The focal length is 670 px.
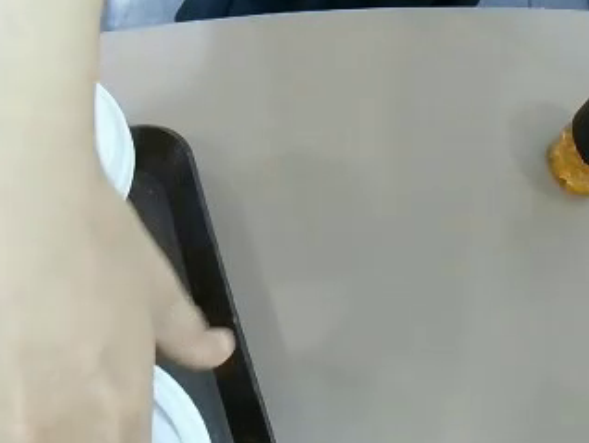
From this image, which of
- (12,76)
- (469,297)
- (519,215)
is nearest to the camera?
(12,76)

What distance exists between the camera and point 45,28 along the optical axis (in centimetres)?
18.5

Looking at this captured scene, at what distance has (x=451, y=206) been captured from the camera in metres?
0.488

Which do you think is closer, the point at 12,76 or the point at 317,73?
the point at 12,76

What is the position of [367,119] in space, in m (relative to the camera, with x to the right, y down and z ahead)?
(0.054, -0.077, 0.501)

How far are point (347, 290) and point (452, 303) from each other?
7.7 centimetres

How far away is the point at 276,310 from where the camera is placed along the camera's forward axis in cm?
42.5

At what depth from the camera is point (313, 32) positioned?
52.4cm

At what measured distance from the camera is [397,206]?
0.477m

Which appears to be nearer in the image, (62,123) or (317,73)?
(62,123)

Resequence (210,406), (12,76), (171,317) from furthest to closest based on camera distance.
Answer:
(210,406) > (171,317) > (12,76)

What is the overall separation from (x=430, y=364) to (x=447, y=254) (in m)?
0.082

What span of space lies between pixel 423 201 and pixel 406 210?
16 mm

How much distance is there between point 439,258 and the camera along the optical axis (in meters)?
0.468

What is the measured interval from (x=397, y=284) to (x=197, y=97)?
0.635 ft

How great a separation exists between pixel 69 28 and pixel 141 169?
25.1 cm

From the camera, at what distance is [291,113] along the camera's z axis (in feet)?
1.598

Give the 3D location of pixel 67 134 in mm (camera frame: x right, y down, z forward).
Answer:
(-66, -27, 190)

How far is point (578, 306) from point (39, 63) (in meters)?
0.430

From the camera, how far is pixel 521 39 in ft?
1.907

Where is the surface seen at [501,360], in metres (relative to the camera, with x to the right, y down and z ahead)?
(0.144, 0.096, 0.447)

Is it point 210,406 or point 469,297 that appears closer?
point 210,406

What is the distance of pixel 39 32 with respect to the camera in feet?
0.603
